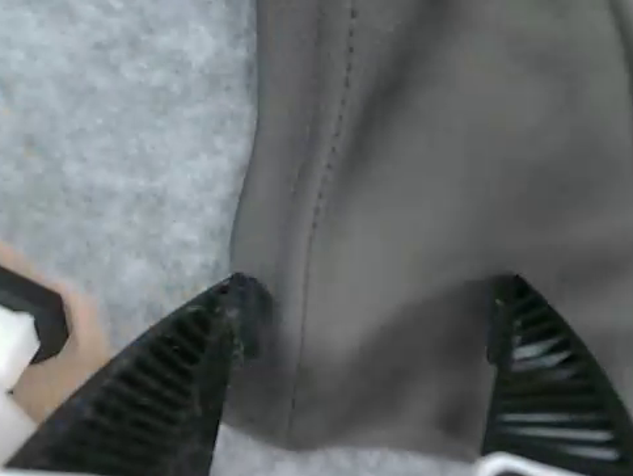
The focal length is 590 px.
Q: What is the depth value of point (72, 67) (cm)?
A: Roughly 10.7 cm.
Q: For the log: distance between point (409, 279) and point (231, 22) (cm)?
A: Close to 6.4 cm.
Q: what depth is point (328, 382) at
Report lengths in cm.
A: About 13.9 cm from the camera.
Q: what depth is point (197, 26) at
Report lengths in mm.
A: The depth is 104 mm.
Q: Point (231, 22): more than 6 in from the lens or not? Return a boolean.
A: false
